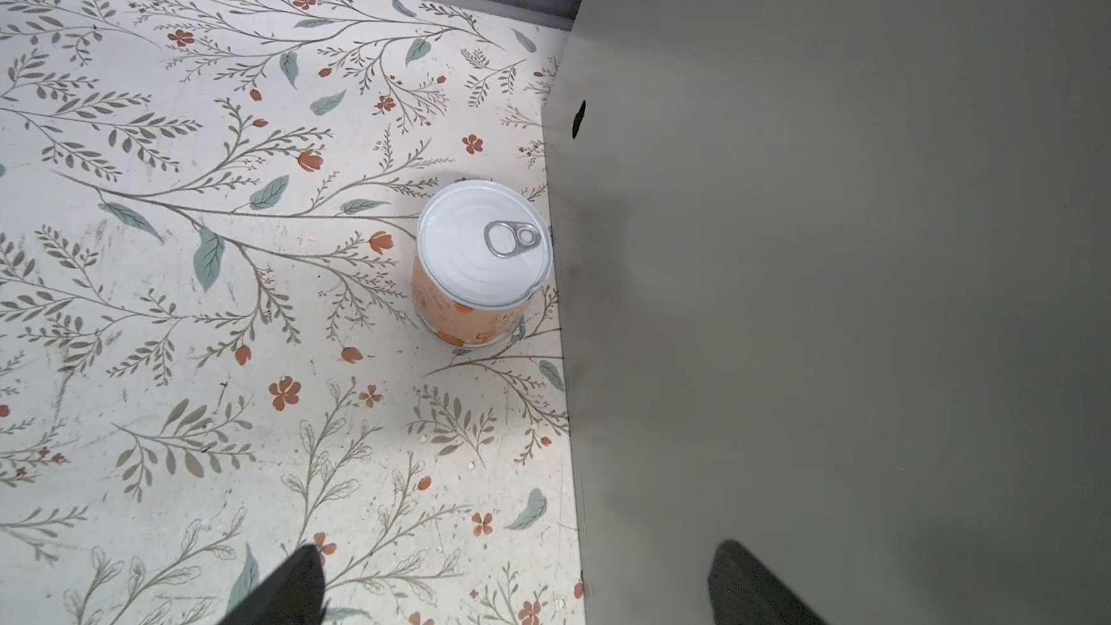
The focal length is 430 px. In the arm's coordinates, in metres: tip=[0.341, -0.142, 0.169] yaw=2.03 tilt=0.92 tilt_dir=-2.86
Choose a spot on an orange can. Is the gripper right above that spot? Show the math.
Orange can: at (474, 270)
Where the gripper would land: (446, 551)
Gap right in the picture ≈ 0.000 m
Gap up in the picture ≈ 0.126 m
Picture right, in the arm's axes = (cos(yaw), sin(yaw)) = (cos(2.03), sin(2.03)) = (-0.443, 0.896)
Picture up, in the arm's axes = (-sin(yaw), cos(yaw)) = (-0.896, -0.443)
Move = gap right × picture right + gap up × picture up = 0.000 × (-0.443, 0.896) + 0.126 × (-0.896, -0.443) = (-0.113, -0.056) m
New position = tip + move = (0.341, -0.142) + (-0.113, -0.056) = (0.228, -0.198) m
Length of the move = √((-0.113)² + (-0.056)²) = 0.126 m
Lined up (within 0.02 m)? 0.126 ≥ 0.02, so no
